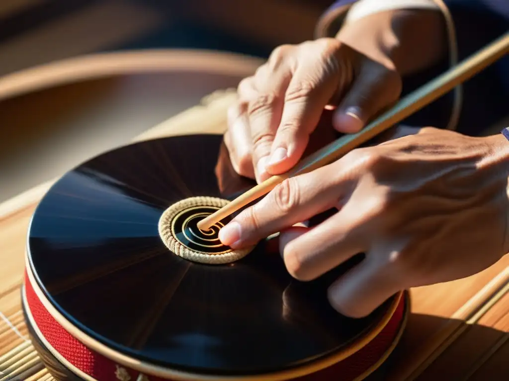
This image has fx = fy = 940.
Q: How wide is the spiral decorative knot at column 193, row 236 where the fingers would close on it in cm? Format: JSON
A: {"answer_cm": 5.0}
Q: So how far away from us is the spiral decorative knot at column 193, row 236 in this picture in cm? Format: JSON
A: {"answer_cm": 55.1}
